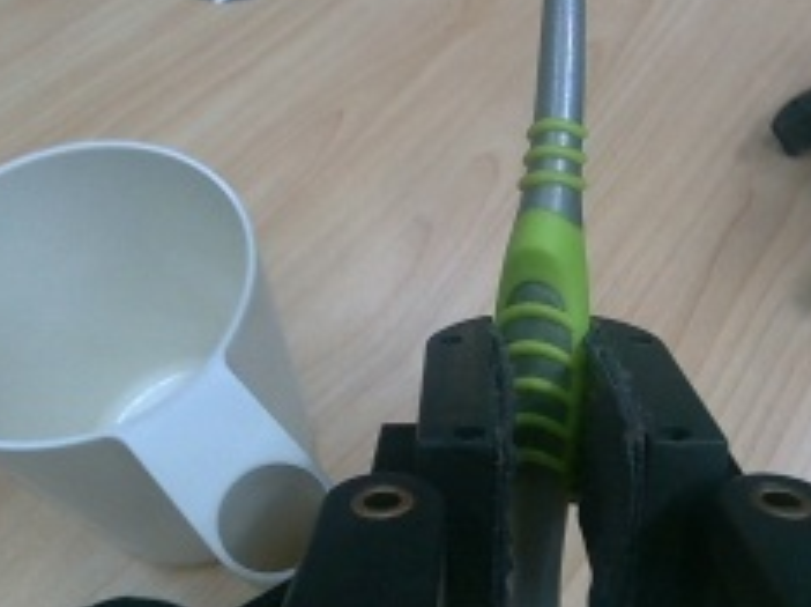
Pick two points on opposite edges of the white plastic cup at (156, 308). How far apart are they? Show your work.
Real span: about 7.3 cm
Edges: (45, 492), (229, 190)
Apparent span = sqrt((229 - 45)^2 + (492 - 190)^2) = 354 px
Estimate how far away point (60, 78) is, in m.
0.313
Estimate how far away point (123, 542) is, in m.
0.199
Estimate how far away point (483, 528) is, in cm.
7.7
